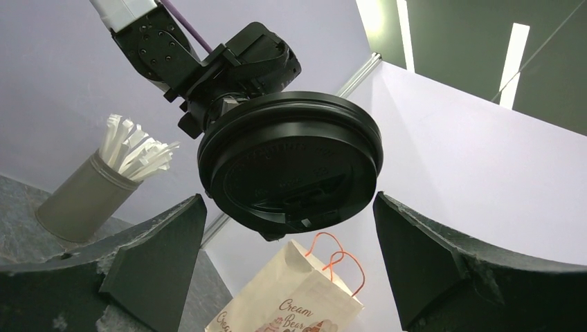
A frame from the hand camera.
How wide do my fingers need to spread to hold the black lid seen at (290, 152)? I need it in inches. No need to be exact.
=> 3 in.
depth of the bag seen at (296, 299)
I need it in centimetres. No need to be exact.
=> 57 cm.
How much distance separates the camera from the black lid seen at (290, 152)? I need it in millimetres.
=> 123 mm.
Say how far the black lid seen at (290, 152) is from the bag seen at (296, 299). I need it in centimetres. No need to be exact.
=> 52 cm.
